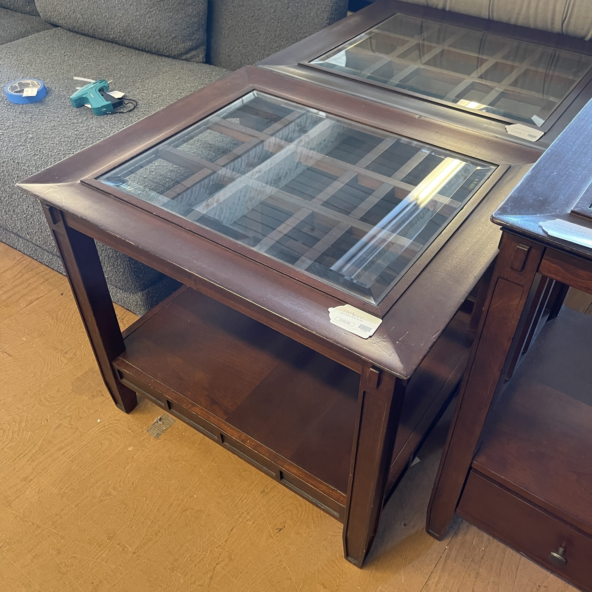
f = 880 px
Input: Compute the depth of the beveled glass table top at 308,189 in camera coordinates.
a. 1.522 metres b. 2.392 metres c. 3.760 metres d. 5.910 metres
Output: a. 1.522 metres
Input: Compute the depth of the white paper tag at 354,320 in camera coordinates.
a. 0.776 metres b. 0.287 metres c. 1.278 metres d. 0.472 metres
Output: c. 1.278 metres
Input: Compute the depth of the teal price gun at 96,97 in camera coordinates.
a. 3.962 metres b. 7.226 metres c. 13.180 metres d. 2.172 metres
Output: d. 2.172 metres
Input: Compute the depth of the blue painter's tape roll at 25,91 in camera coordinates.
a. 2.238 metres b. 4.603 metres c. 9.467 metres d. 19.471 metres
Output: a. 2.238 metres
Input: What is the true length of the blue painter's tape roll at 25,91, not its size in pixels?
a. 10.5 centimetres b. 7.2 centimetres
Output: a. 10.5 centimetres
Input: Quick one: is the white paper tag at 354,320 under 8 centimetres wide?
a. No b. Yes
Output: b. Yes
